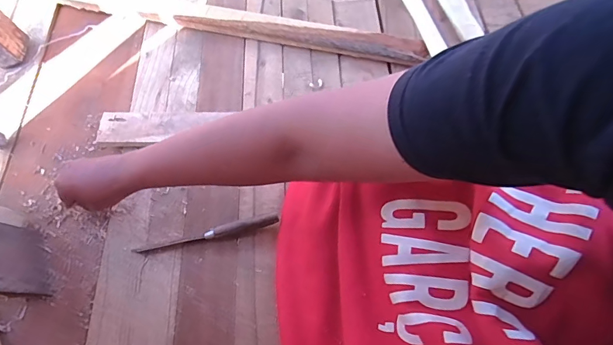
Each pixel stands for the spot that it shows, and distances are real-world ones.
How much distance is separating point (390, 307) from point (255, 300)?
0.187m

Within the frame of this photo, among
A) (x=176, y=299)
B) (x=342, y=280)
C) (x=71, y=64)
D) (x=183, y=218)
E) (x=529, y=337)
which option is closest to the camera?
(x=529, y=337)

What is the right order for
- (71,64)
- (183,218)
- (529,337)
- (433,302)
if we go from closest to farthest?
(529,337) → (433,302) → (183,218) → (71,64)

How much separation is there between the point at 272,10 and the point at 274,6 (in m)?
0.014

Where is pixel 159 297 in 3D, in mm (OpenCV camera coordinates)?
(-208, 175, 544)

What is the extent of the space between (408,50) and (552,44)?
1.708ft

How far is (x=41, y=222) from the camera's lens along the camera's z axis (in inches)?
23.03

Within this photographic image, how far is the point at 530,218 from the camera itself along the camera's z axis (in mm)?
405

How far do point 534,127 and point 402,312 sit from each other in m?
0.259

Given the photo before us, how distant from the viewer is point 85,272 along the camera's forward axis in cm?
55.5

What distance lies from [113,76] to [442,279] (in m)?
0.655

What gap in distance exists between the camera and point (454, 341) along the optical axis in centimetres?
39.6

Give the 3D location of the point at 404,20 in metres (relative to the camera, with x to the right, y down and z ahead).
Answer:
(0.181, -0.287, 0.780)

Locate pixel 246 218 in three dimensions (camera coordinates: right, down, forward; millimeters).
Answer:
(-89, 68, 581)

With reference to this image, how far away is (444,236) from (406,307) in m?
0.085

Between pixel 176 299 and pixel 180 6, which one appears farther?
pixel 180 6

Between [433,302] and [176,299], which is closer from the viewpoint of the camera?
[433,302]

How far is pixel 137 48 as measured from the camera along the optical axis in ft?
2.490

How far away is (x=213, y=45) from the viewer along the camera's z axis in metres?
0.752

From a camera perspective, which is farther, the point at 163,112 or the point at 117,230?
the point at 163,112

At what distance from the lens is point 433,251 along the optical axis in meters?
0.438

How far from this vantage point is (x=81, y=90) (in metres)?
0.716

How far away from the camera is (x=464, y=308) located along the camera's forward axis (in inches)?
16.72
